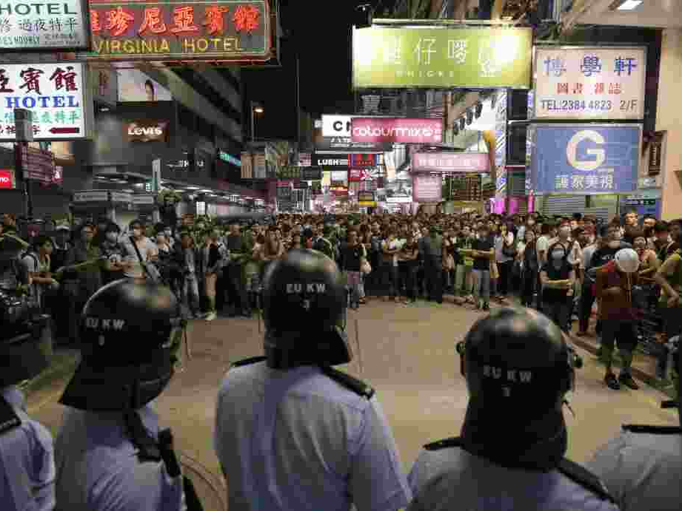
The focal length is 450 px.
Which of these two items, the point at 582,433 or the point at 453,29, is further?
the point at 453,29

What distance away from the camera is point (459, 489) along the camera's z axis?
1156 millimetres

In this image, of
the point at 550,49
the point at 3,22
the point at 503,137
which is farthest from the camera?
the point at 503,137

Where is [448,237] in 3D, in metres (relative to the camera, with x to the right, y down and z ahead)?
(2.93, -0.48, 12.16)

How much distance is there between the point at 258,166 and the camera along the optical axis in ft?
98.4

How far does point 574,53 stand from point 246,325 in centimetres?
841

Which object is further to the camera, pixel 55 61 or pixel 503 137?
pixel 503 137

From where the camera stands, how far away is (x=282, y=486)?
4.59ft

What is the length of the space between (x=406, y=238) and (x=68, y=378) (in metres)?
7.79

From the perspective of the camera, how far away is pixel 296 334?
4.98 feet

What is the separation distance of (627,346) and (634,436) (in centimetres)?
502

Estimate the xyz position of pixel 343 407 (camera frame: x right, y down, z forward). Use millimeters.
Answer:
(9, 470, 1378)

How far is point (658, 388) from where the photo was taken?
559 centimetres

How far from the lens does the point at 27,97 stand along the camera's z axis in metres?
8.62

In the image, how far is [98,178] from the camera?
75.7 ft

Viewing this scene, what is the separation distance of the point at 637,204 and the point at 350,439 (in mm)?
14472

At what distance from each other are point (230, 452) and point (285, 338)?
42 cm

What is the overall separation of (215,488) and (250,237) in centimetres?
704

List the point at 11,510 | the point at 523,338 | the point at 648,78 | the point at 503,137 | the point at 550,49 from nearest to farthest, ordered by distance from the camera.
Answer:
the point at 523,338 < the point at 11,510 < the point at 550,49 < the point at 648,78 < the point at 503,137

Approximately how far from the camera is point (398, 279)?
1150 cm

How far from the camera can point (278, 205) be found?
132 feet

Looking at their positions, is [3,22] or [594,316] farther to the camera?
[594,316]

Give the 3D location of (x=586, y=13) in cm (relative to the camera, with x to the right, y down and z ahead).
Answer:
(516, -508, 931)
